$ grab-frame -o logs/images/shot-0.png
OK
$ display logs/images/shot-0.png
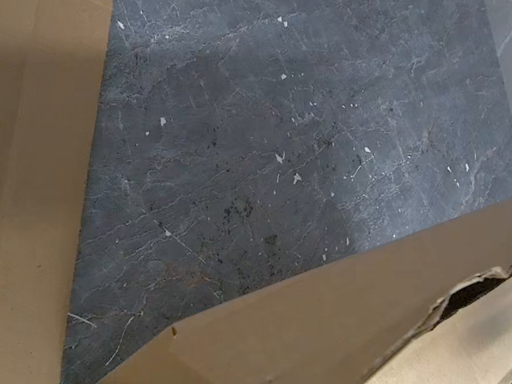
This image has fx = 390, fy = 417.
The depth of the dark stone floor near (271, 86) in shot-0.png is 0.370 meters.
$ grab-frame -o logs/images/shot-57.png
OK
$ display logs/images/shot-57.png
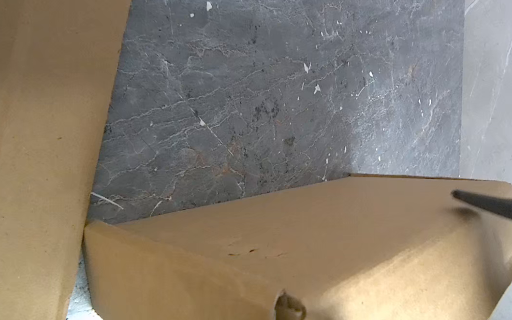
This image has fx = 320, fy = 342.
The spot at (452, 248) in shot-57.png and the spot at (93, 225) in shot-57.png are 0.190 meters apart.
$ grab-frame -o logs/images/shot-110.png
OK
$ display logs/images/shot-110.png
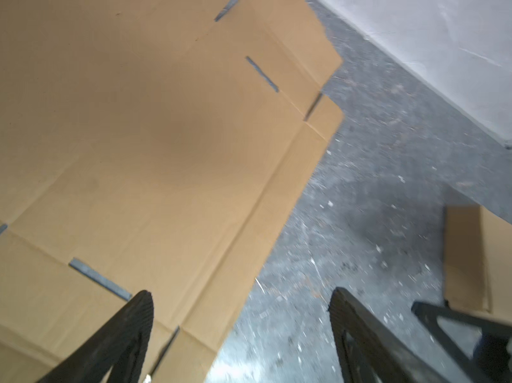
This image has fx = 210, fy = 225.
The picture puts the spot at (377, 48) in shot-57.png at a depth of 0.404 meters.
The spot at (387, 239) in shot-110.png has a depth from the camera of 0.360 meters.
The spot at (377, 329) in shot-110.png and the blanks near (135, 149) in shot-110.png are 0.219 meters apart.
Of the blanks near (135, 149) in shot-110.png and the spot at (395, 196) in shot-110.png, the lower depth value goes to the blanks near (135, 149) in shot-110.png.
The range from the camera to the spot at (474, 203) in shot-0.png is 0.558 meters.
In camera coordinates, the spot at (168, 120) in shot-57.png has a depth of 0.229 meters.
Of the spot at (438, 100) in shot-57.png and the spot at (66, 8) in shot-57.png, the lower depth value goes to the spot at (66, 8) in shot-57.png.
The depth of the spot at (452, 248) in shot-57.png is 0.142 meters.
